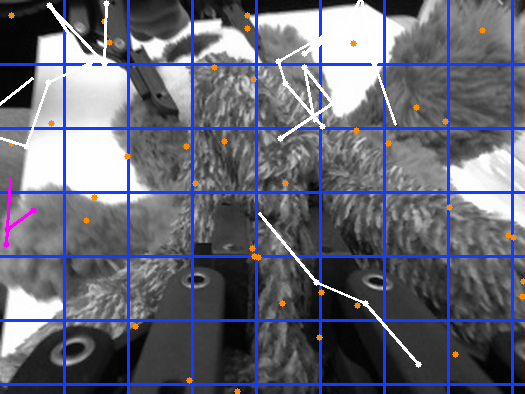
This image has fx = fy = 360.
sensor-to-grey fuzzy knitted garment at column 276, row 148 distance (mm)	94
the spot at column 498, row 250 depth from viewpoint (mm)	76
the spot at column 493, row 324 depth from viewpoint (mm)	73
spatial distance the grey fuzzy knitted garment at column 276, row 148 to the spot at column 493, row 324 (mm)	59
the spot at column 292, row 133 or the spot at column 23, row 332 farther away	spot at column 23, row 332
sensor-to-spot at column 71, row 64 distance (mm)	395
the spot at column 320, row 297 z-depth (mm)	77
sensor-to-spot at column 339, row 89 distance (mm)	399
